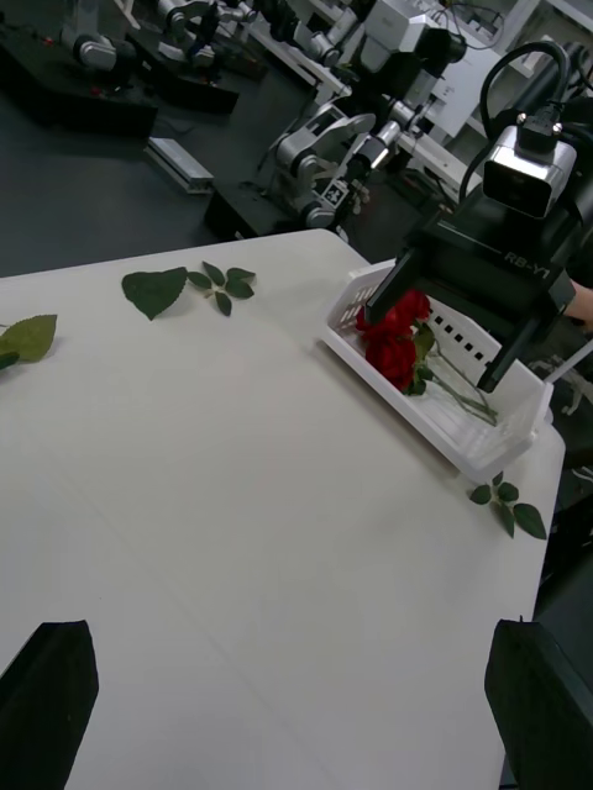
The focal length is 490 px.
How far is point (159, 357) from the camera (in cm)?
59.1
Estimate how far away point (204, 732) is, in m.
0.353
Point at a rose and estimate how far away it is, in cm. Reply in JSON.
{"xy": [398, 361], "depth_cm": 75.7}
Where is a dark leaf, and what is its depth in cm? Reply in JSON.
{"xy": [151, 294], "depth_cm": 64.6}
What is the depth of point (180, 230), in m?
2.355
